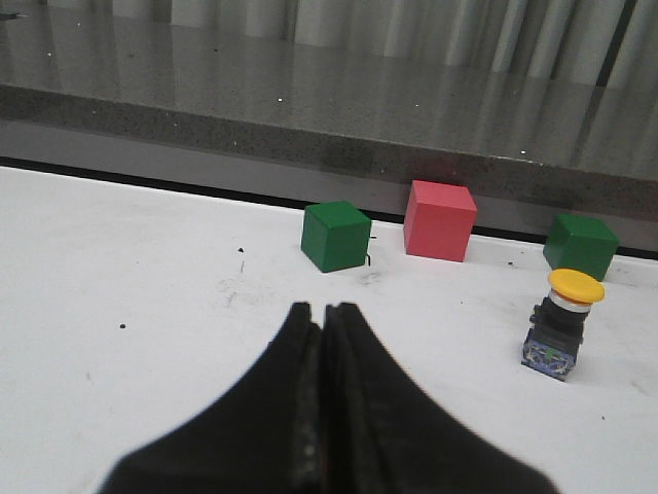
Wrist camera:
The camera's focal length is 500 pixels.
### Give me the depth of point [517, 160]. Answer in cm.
54.5 centimeters

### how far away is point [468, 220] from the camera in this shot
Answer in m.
0.501 meters

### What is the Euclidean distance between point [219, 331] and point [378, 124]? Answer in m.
0.332 meters

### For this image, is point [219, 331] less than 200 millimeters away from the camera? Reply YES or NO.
NO

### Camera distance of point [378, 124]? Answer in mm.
605 millimeters

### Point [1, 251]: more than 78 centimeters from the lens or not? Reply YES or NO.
NO

